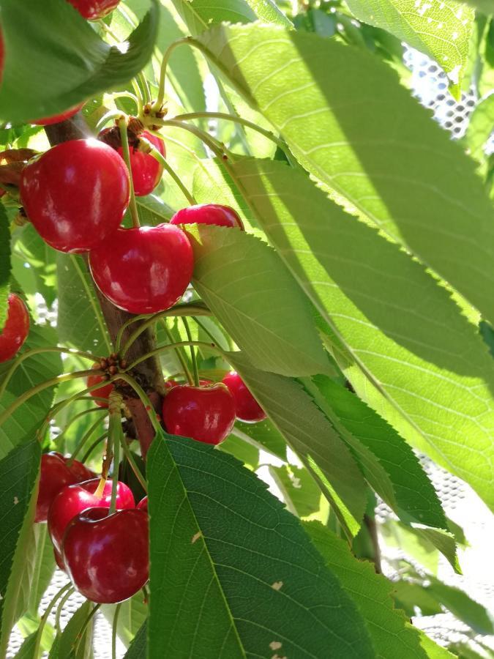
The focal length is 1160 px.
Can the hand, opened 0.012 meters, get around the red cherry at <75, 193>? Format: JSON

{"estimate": false}

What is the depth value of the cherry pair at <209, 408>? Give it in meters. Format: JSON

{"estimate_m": 0.330}

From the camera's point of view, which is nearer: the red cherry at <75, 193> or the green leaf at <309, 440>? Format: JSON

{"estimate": "red cherry"}

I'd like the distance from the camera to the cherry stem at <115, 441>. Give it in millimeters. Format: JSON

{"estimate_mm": 314}

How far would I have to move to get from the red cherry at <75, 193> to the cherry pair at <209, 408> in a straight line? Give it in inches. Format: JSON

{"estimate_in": 3.3}

